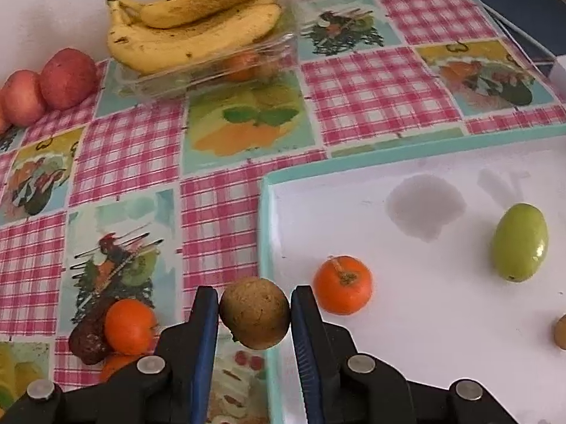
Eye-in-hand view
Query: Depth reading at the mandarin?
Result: 19 centimeters
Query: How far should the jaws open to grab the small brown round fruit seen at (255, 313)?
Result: 2 centimeters
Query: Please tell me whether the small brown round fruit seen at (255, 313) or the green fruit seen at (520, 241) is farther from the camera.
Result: the green fruit
